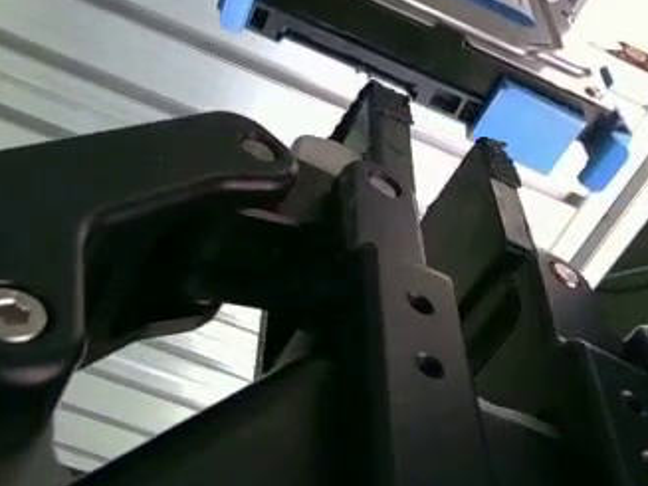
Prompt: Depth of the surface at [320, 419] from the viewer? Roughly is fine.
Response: 8 centimetres

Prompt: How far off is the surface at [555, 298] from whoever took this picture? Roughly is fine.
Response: 12 centimetres

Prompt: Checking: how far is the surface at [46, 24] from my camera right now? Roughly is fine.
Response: 37 centimetres

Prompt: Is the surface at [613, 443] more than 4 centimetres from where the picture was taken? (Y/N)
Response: Y

